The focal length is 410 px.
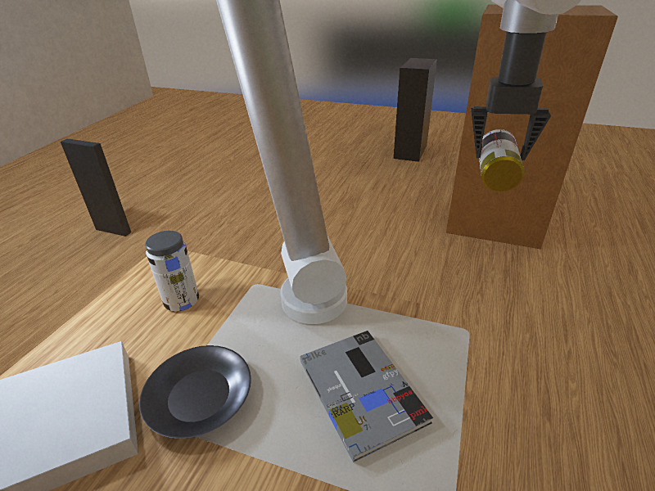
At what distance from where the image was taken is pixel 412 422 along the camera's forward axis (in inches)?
22.62

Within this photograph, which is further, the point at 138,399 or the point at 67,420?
the point at 138,399

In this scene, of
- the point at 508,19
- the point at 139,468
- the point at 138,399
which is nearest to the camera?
the point at 139,468

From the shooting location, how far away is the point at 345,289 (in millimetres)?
776

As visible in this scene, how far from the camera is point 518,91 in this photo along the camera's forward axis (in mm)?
632

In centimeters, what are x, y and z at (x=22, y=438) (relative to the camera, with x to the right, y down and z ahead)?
(-40.0, 25.3, 54.3)

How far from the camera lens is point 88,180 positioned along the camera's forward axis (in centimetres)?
252.3

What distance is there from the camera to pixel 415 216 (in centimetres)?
282.4

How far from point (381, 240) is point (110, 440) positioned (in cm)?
216.4

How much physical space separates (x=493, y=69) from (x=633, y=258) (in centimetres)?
137.6

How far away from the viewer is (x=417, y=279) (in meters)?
2.28

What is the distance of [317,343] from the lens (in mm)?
715

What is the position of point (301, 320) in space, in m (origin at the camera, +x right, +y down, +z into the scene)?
(-0.046, 0.135, 0.747)

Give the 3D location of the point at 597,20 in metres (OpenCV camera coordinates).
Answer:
(1.177, -0.984, 1.808)

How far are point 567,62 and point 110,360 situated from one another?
2.20 metres

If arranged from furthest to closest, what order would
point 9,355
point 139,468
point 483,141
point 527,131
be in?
point 9,355 → point 483,141 → point 527,131 → point 139,468

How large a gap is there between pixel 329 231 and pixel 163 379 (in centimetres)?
208.4

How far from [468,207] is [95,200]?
231.0 centimetres

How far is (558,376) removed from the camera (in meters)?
1.74

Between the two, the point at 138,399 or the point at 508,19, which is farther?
the point at 138,399

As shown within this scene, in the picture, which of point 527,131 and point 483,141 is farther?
point 483,141

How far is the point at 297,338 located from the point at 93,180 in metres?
2.31

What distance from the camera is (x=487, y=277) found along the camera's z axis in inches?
89.51
